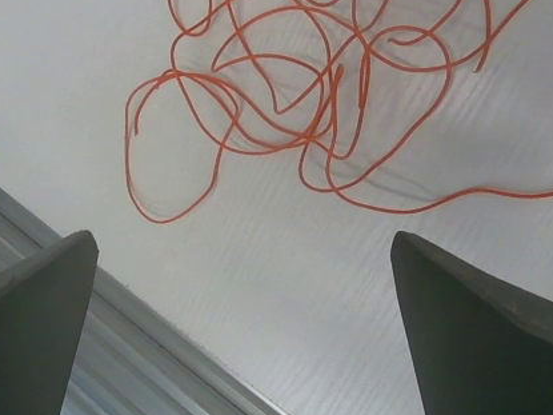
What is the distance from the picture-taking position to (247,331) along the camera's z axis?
0.34 metres

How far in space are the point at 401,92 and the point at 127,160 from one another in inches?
7.38

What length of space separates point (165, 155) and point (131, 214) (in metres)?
0.05

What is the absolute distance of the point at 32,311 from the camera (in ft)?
0.35

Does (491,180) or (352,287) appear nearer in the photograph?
(491,180)

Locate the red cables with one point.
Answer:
[336, 98]

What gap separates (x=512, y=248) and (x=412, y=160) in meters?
0.07

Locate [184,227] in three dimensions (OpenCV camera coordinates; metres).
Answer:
(-0.060, 0.012, 0.347)

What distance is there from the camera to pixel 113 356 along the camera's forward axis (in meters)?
0.39

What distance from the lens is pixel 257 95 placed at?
0.31 meters

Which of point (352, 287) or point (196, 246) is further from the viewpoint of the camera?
point (196, 246)

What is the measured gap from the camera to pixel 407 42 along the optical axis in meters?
0.27

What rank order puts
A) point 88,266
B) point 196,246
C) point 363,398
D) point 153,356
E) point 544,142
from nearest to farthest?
point 88,266 < point 544,142 < point 363,398 < point 196,246 < point 153,356

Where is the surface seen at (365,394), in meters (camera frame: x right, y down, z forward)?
(0.054, 0.110, 0.320)

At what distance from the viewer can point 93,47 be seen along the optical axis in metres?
0.35

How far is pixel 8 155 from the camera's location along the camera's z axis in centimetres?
40.2

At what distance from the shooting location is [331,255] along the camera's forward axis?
0.31 meters

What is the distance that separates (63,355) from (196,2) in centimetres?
24.9
